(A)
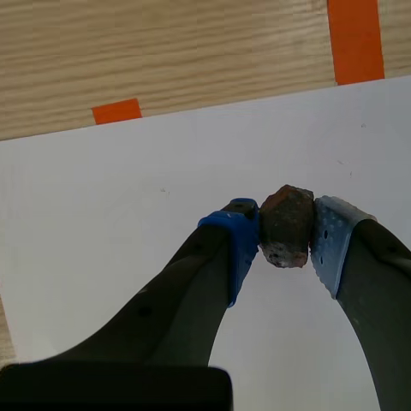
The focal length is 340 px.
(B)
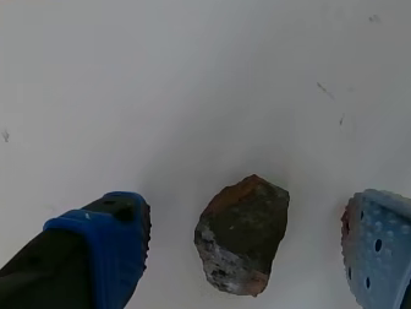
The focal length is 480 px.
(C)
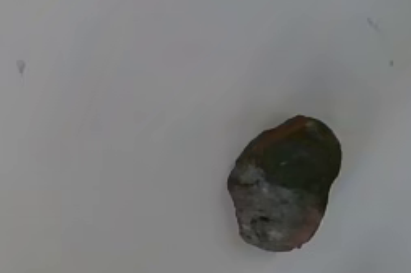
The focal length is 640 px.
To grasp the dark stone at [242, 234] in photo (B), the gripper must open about 0.019 m.
